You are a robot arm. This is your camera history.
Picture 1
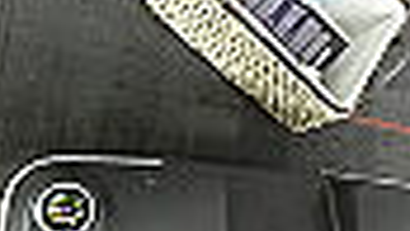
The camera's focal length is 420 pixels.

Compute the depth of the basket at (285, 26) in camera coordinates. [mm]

766 millimetres

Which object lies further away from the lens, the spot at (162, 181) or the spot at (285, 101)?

the spot at (285, 101)

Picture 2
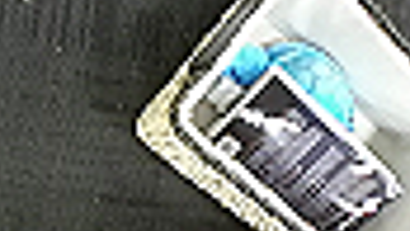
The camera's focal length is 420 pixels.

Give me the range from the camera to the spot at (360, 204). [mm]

563 millimetres

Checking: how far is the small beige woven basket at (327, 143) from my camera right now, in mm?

538 millimetres

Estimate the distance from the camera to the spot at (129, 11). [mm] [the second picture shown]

618 millimetres

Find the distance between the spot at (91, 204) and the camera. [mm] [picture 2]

566 millimetres

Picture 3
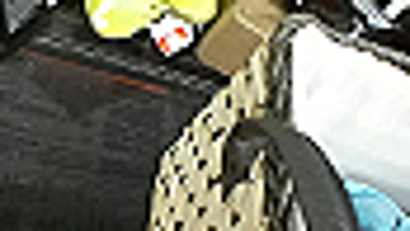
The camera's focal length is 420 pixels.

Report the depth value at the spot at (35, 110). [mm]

843 millimetres

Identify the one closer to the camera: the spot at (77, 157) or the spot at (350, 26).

the spot at (350, 26)

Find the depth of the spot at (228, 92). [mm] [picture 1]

828 millimetres

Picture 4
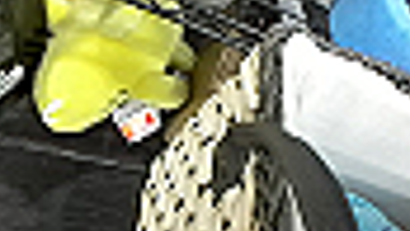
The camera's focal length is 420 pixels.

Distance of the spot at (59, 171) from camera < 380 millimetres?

no

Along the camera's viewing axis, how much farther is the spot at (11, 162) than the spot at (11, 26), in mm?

263 millimetres

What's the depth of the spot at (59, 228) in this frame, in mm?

781 millimetres

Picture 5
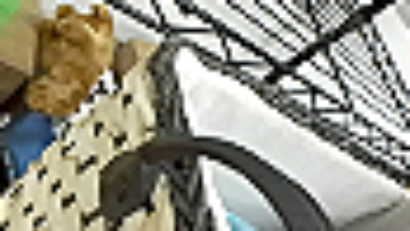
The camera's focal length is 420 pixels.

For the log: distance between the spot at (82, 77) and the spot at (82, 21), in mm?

70 millimetres

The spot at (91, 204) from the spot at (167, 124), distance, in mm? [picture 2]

177 millimetres

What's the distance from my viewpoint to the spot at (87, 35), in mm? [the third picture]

718 millimetres

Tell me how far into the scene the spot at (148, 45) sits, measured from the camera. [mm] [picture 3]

769 millimetres

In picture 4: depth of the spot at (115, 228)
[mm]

831 millimetres

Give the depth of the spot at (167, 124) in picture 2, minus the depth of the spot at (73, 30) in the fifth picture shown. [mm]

-83 millimetres

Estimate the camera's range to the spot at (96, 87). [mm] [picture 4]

580 millimetres

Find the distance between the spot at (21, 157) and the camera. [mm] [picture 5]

583 millimetres

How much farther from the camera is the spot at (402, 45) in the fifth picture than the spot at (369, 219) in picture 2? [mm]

414 millimetres

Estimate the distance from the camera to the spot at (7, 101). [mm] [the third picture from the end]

825 millimetres

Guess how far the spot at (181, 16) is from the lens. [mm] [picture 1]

760 millimetres

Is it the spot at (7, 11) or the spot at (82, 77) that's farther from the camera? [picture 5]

the spot at (82, 77)

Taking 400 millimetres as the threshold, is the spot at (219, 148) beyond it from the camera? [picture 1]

yes

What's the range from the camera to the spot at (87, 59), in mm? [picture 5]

572 millimetres

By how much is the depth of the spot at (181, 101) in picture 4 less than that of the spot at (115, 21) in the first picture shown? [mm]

123 millimetres

